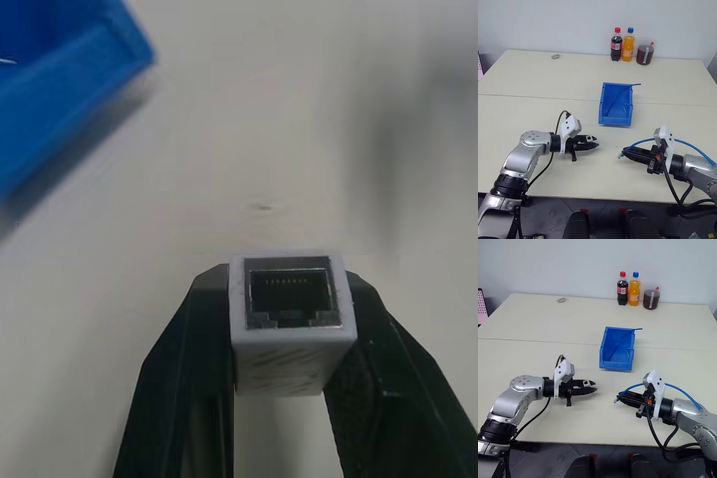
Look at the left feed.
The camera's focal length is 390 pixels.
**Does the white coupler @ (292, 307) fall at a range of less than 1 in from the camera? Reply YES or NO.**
NO

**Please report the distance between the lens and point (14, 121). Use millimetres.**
About 143 mm

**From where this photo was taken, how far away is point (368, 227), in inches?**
About 6.6 in

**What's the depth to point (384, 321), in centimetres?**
About 7.0 cm

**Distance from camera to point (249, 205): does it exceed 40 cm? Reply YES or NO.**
NO

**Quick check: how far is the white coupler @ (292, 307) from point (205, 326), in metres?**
About 0.016 m

